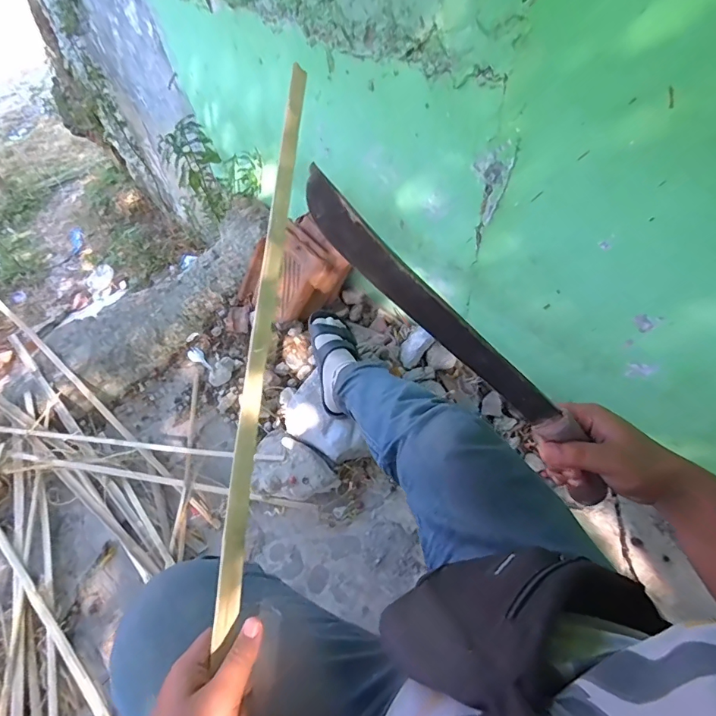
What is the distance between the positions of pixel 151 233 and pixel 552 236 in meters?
1.918

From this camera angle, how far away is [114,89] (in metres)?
1.773

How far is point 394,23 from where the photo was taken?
69.4cm

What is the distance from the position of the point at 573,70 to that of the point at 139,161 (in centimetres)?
202.3

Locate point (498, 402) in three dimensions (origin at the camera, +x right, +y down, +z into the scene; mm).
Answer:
(314, 99, 997)

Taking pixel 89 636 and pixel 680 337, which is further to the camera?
pixel 89 636

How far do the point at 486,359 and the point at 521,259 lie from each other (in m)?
0.477

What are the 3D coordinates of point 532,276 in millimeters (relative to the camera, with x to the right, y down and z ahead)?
(304, -142, 777)

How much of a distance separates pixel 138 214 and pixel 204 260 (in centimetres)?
122.9

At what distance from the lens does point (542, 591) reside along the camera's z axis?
1.109 feet

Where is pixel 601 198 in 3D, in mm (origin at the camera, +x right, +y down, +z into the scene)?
(335, -219, 614)

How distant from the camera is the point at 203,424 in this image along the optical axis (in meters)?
1.078

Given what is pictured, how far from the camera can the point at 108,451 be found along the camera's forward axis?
3.312ft

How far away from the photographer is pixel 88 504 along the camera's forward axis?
3.051 feet

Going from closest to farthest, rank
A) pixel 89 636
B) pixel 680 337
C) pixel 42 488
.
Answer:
pixel 680 337 < pixel 89 636 < pixel 42 488

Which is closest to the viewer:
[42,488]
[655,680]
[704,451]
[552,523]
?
[655,680]

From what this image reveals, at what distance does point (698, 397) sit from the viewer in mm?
685

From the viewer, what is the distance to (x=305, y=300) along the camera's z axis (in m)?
1.183

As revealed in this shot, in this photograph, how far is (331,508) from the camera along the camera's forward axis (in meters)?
0.924

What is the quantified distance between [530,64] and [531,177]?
0.493 feet

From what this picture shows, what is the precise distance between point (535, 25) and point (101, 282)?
202.5 cm

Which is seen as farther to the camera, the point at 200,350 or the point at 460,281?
the point at 200,350
